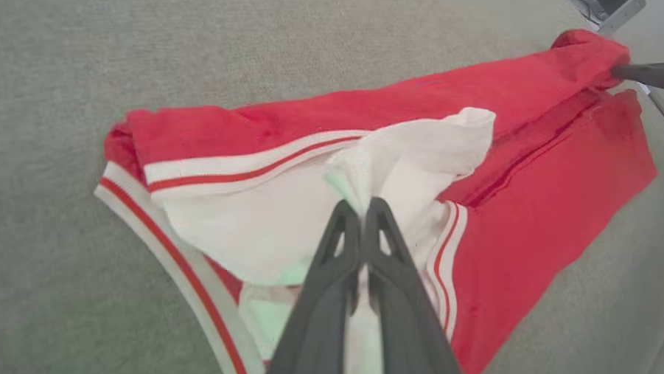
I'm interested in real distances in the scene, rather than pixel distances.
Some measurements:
(1) Between the spot at (x=261, y=280) and the spot at (x=105, y=269), how far is it? Answer in a sentence.
Solution: It comes to 2.4 inches.
(2) Between the spot at (x=218, y=201) and the spot at (x=638, y=234), how far is it? Answer in a sentence.
Solution: It comes to 13.6 inches.
(3) Between the spot at (x=323, y=97) and the spot at (x=21, y=172), how far is it? Answer in a sentence.
Solution: It comes to 5.7 inches.
(4) How far does the camera sit from the spot at (x=323, y=97)? Answer in a sentence.
Solution: The camera is 8.6 inches from the spot at (x=323, y=97).
(5) distance from camera to the spot at (x=105, y=269)? Answer in a sentence.
Solution: I'd estimate 6.1 inches.
(6) Can you tell me which is farther away, the spot at (x=638, y=234) or the spot at (x=180, y=251)? Tell me briefly.
Solution: The spot at (x=638, y=234), I'd say.
